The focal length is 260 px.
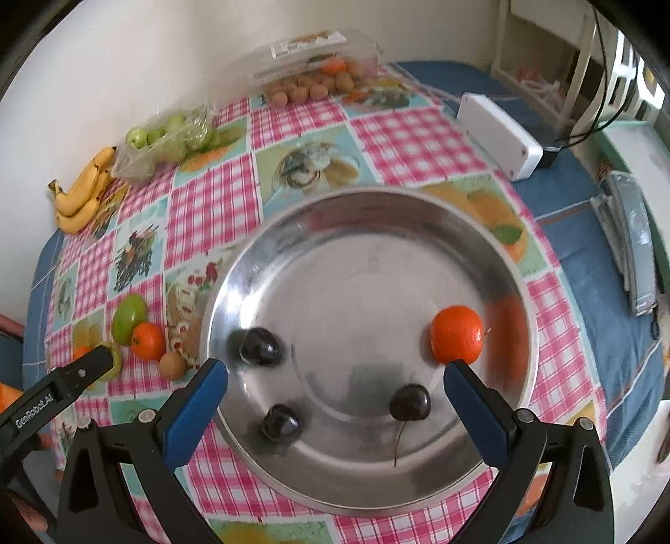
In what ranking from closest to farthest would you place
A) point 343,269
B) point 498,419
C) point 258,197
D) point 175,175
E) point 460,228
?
1. point 498,419
2. point 460,228
3. point 343,269
4. point 258,197
5. point 175,175

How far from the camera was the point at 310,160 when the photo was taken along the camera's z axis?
250 mm

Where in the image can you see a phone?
[632,247]

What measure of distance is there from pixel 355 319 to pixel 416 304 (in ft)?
0.154

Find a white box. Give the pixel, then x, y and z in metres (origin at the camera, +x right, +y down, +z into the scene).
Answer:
(498, 134), at (0.174, -0.162, 0.194)

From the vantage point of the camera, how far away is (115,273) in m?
0.252

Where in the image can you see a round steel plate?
[377, 234]

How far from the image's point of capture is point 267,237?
0.624 feet

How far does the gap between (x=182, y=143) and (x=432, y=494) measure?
452 millimetres

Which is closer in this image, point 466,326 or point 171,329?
point 466,326

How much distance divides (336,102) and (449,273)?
27.7cm

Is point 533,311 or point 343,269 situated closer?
point 533,311

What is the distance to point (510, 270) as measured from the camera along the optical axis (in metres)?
0.147

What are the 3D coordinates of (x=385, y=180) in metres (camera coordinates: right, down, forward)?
(0.049, -0.102, 0.227)

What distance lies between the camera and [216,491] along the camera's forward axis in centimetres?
14.9

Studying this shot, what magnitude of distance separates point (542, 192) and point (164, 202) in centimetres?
45.9

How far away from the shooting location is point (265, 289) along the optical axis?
201 millimetres

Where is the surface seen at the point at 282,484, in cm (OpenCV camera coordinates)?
(-3.2, 12.3, 12.4)

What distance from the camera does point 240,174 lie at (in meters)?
0.261

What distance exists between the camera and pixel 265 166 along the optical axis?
10.16 inches
